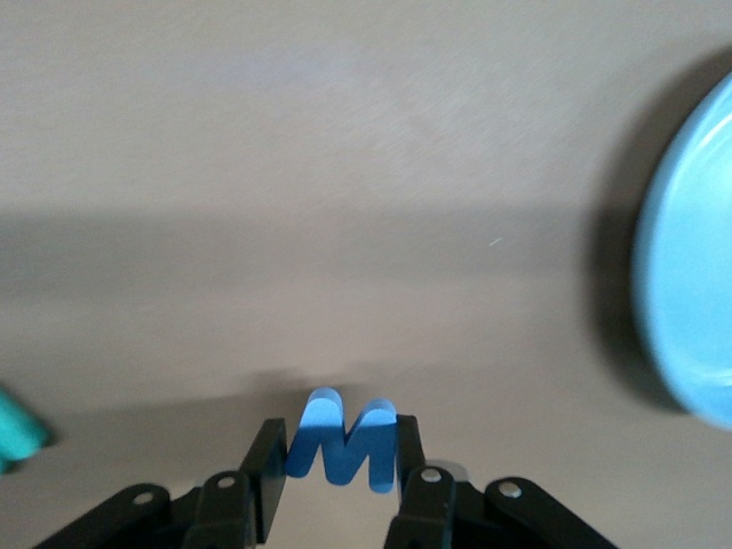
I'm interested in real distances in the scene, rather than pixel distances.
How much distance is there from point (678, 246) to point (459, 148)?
122mm

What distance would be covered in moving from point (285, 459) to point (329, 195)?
0.321 feet

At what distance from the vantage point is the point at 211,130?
0.157 m

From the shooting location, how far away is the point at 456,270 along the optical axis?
0.193 metres

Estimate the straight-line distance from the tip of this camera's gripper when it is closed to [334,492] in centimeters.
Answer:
5.4

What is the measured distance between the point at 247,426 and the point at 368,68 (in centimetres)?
15.1

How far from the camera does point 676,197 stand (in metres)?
0.204

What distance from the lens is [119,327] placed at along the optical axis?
163 mm

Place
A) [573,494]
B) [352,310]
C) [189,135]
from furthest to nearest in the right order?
[573,494] → [352,310] → [189,135]

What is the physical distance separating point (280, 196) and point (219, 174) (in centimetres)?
2.3

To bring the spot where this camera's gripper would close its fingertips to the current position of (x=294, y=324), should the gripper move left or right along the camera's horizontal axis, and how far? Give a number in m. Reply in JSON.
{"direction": "left", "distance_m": 0.019}

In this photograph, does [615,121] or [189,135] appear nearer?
[189,135]

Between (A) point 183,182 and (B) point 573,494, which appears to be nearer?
(A) point 183,182

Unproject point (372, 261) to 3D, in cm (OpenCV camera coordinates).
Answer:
(0.1, -0.6, 18.2)

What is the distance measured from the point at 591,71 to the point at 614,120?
24mm

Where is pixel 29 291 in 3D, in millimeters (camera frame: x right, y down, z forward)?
(-119, 5, 153)

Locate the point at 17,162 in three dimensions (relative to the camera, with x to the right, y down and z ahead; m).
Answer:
(-0.116, -0.037, 0.145)

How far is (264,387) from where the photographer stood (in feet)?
0.598

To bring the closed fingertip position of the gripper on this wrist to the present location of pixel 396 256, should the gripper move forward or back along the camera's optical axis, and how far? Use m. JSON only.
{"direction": "forward", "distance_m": 0.021}

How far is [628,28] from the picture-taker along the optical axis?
0.619 feet

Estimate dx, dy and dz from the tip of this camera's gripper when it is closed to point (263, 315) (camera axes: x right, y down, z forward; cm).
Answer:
(-3.1, -4.4, 1.2)

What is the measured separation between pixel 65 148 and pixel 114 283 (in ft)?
0.158

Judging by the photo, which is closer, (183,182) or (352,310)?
(183,182)

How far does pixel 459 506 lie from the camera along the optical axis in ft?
0.359

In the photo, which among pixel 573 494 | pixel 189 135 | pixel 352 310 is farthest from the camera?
pixel 573 494

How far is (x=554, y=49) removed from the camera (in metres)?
0.183

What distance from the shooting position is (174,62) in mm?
150
